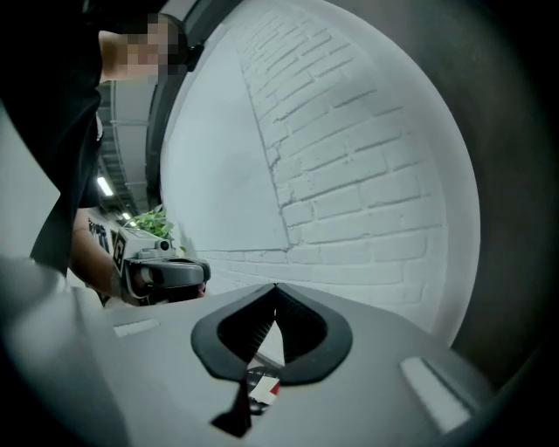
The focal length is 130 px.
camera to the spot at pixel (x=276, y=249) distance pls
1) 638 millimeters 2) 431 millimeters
2) 431 millimeters
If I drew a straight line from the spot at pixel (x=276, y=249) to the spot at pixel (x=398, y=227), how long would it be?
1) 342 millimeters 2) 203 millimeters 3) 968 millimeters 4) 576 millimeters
1) 342 millimeters
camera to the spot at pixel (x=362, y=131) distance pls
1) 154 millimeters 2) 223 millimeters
2) 223 millimeters
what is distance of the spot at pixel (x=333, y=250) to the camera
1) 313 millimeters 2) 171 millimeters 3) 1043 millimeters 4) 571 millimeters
1) 313 millimeters
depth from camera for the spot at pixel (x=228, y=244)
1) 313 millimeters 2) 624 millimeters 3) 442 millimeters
2) 624 millimeters
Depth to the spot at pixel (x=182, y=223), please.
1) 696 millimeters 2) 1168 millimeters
2) 1168 millimeters
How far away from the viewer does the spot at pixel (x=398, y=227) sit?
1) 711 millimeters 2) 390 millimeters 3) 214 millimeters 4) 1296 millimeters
3) 214 millimeters
